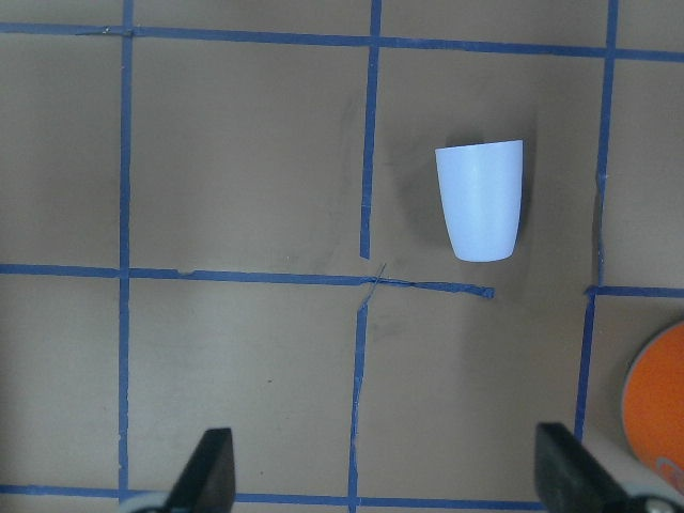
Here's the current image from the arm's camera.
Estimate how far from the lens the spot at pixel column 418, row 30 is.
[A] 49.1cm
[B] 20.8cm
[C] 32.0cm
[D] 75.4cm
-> [A] 49.1cm
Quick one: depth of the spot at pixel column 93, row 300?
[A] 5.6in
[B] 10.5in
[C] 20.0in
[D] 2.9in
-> [C] 20.0in
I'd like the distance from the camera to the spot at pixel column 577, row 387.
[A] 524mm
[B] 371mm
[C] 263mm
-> [A] 524mm
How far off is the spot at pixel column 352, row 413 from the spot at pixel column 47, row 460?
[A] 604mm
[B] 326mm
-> [B] 326mm
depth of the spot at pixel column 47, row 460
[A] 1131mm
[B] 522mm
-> [B] 522mm
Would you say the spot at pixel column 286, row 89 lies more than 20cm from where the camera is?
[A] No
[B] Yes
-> [B] Yes
